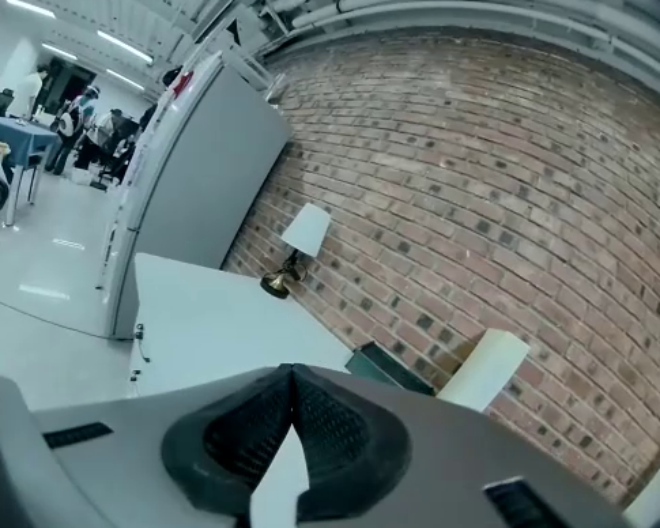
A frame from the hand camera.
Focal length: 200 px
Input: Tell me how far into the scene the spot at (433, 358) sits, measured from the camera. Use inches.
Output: about 23.5 inches
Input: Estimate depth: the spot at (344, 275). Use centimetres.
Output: about 79.3 centimetres
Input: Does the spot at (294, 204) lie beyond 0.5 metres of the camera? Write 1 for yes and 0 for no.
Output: 1
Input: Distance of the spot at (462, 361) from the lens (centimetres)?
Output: about 55.7 centimetres
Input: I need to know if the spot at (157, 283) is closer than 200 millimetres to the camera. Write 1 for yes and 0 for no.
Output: 0
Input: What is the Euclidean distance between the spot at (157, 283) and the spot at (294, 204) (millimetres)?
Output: about 737 millimetres
